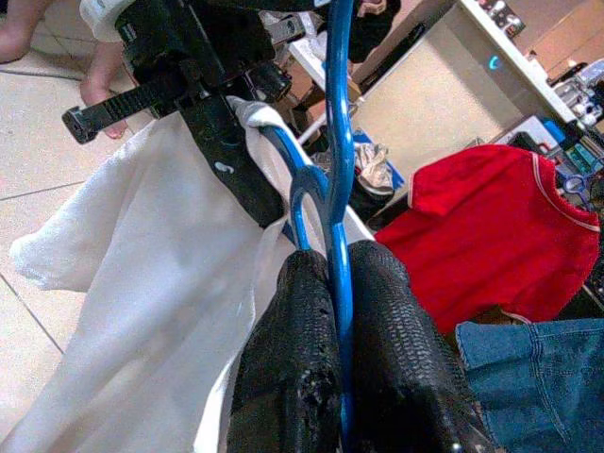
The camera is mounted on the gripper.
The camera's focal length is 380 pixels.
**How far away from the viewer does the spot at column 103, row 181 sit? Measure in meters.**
Roughly 0.258 m from the viewpoint.

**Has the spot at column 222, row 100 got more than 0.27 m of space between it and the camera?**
no

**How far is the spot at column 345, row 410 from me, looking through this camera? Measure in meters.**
Depth: 0.063 m.

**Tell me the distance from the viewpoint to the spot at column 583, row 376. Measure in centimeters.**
Approximately 61.6 cm.

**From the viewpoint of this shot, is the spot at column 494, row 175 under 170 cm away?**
yes

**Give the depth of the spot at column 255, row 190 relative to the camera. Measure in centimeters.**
16.8 cm from the camera.

